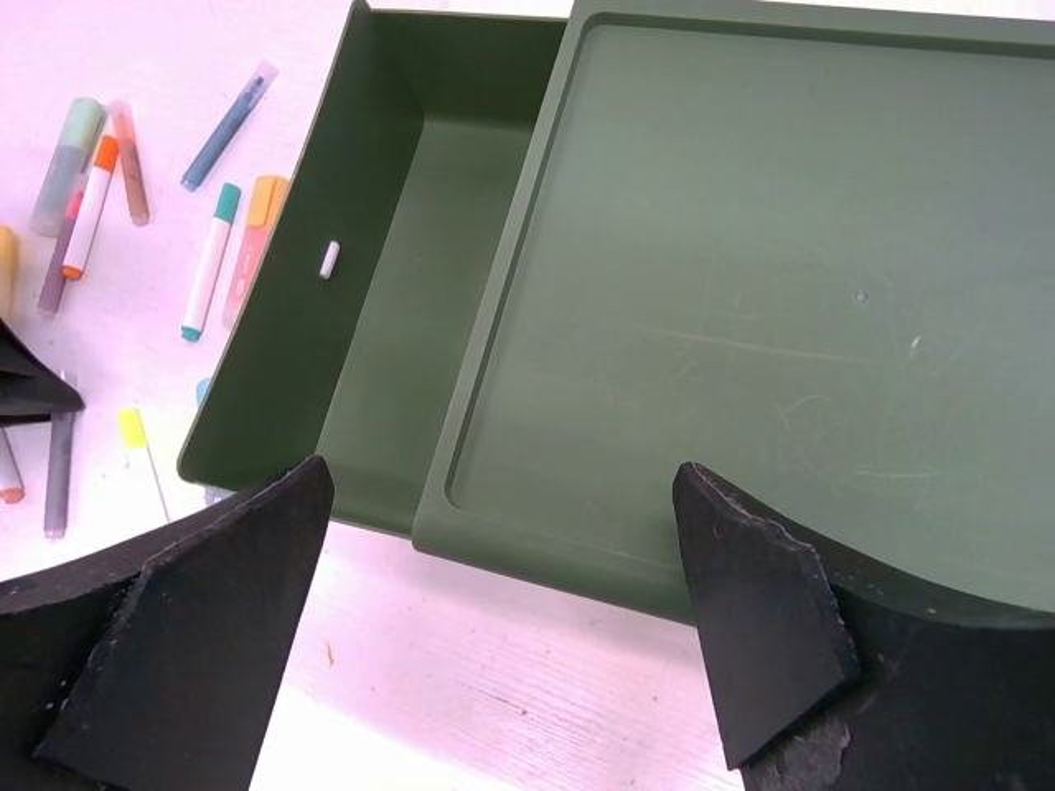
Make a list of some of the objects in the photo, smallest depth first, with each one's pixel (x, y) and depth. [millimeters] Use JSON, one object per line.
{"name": "dark green box", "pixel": [348, 343], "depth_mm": 268}
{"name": "white marker", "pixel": [139, 457], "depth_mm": 442}
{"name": "white marker", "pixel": [12, 490], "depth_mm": 450}
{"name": "white marker", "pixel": [206, 274], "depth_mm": 468}
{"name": "orange highlighter", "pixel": [269, 193], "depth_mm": 468}
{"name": "white marker", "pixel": [75, 262], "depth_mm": 488}
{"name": "blue pen", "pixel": [264, 74], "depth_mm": 513}
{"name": "gray marker", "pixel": [84, 121], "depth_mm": 522}
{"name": "brown marker", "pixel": [121, 112], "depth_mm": 528}

